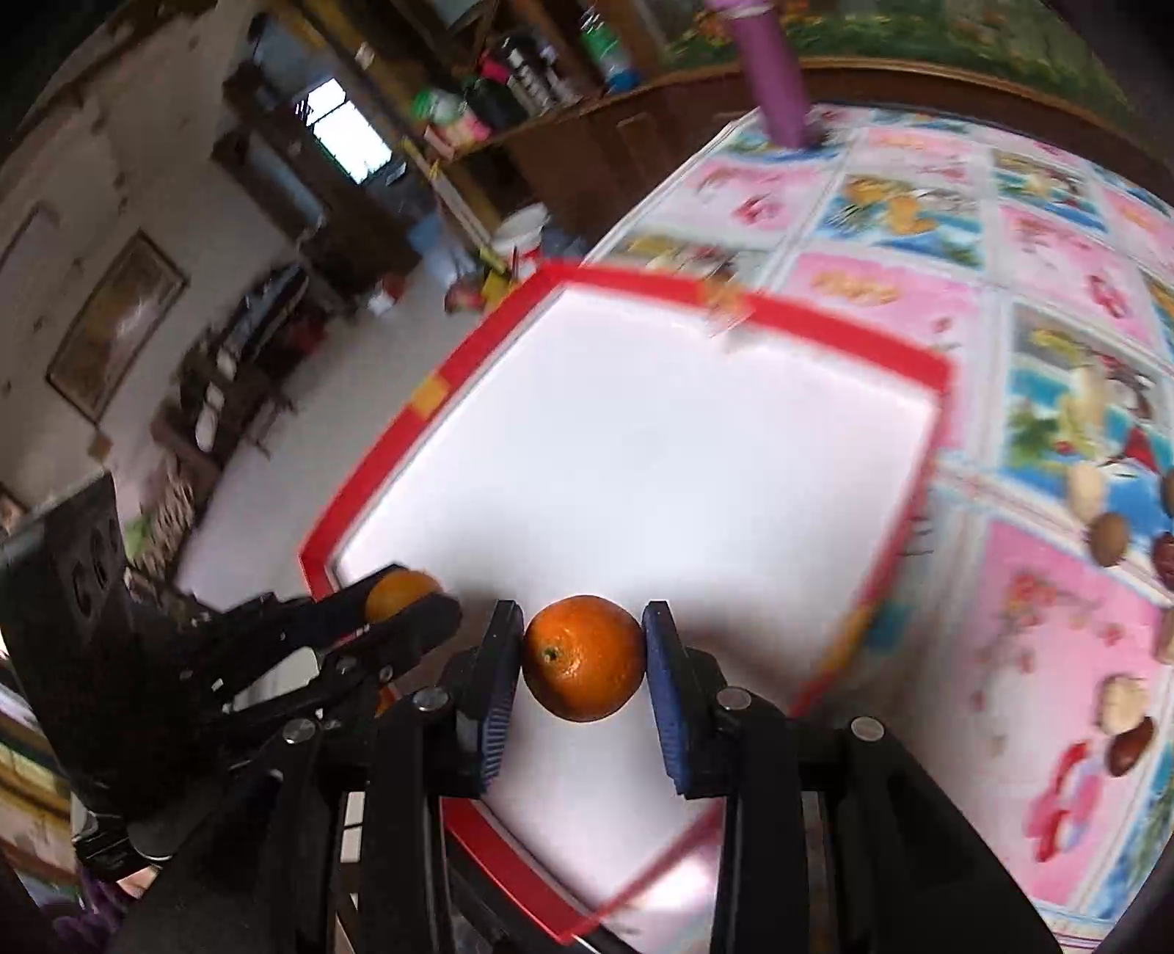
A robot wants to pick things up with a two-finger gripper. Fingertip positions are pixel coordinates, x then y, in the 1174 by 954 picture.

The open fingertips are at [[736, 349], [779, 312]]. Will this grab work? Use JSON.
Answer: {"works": true}

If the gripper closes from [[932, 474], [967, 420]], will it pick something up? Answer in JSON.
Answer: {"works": false, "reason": "finger_hits_object"}

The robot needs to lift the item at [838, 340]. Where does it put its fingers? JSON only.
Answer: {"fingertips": [[314, 619], [351, 593]]}

